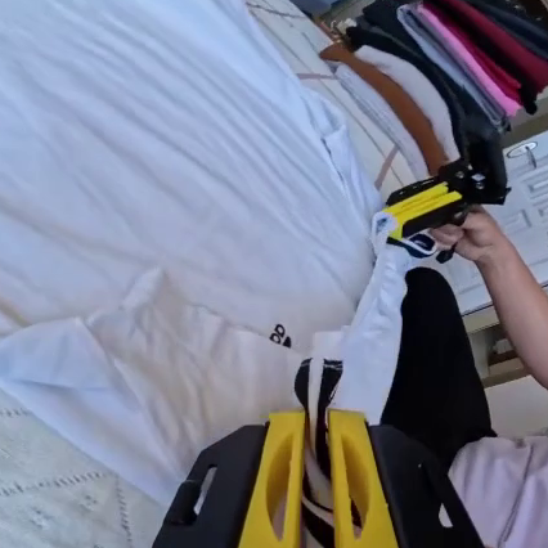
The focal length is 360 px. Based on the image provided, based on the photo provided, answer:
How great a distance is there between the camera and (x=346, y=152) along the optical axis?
47.5cm

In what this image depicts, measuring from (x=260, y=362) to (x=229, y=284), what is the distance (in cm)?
5.2

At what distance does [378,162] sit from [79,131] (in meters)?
0.558

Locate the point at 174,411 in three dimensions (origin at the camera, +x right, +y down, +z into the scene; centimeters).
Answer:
(-4.4, 5.6, 14.5)

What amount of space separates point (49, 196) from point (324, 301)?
8.31 inches

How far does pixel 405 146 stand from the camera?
2.752 feet

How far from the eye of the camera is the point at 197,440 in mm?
147

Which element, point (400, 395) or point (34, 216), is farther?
point (400, 395)

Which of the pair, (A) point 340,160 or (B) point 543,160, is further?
(B) point 543,160

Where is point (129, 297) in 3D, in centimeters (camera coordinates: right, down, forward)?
(-7.1, 0.8, 17.5)

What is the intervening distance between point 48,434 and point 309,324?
0.190m

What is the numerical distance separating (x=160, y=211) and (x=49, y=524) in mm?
176

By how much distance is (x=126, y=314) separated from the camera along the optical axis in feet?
0.521

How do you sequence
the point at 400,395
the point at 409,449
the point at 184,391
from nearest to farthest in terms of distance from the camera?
1. the point at 409,449
2. the point at 184,391
3. the point at 400,395

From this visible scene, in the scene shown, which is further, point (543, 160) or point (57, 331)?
point (543, 160)

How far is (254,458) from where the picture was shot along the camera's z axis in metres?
0.090

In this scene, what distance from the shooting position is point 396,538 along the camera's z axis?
0.061 meters

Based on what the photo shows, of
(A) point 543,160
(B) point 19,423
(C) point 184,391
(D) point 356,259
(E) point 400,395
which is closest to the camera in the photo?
(B) point 19,423

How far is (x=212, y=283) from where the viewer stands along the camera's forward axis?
217 mm

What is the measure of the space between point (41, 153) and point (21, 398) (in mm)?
138

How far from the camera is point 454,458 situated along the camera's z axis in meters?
0.481

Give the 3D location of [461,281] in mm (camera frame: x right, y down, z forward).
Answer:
(1381, -27, 2547)

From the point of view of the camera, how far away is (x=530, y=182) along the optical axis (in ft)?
6.730
